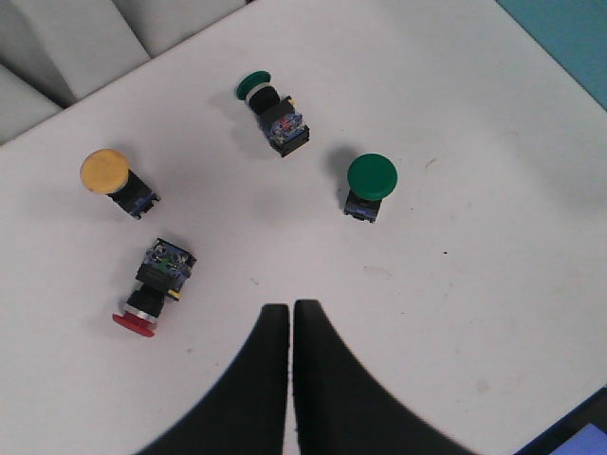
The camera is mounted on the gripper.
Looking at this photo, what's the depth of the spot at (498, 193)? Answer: 42.9 centimeters
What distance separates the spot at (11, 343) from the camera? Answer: 41.5 centimeters
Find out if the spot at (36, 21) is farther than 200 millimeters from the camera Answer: yes
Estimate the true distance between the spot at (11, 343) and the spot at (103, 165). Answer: 18.8 centimeters
